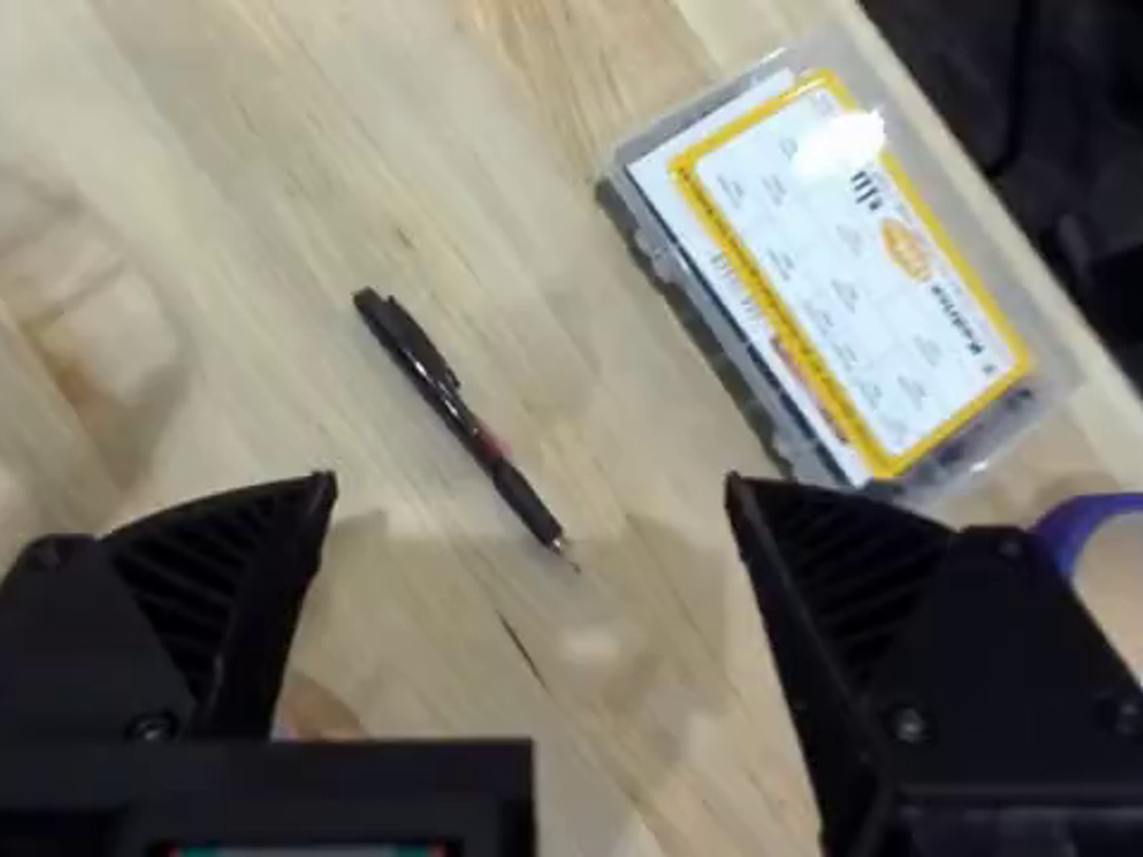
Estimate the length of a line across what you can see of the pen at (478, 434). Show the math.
Real span ≈ 13.3 cm
Opposite edges: (365, 289), (566, 546)
Span in the image = √((566 − 365)² + (546 − 289)²) = 326 px
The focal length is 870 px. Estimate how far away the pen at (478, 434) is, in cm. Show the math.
Distance from the camera = focal length × real span ÷ span in the image = 870 × 13.3 ÷ 326 = 35.5 cm
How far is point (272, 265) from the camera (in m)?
0.358
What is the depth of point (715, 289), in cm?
35.2
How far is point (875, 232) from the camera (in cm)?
36.9
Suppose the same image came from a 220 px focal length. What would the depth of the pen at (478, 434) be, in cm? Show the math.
Distance from the camera = focal length × real span ÷ span in the image = 220 × 13.3 ÷ 326 = 9.0 cm
